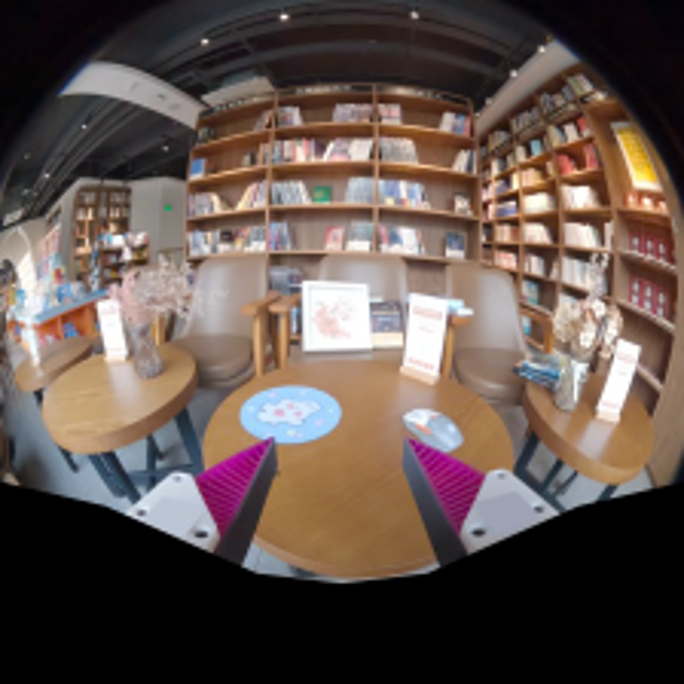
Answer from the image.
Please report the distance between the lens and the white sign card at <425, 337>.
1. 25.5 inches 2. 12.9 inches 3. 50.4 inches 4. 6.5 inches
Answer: 1
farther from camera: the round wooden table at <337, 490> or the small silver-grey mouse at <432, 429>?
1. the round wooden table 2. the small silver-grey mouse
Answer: 2
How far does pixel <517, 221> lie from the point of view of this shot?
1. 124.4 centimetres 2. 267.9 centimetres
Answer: 2
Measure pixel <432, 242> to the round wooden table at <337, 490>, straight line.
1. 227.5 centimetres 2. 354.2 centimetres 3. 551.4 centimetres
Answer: 1
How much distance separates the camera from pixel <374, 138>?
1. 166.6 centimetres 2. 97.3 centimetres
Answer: 1
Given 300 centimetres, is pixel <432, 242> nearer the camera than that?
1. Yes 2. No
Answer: 1
